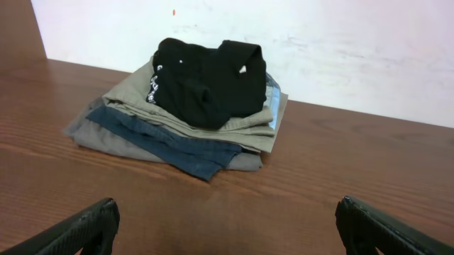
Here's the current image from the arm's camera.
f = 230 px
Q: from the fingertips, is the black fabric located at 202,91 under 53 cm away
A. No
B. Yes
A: B. Yes
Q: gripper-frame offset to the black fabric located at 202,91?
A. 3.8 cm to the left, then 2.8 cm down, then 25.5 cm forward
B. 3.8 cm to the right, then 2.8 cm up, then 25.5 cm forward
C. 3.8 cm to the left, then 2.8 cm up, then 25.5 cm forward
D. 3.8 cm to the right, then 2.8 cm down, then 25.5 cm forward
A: A. 3.8 cm to the left, then 2.8 cm down, then 25.5 cm forward
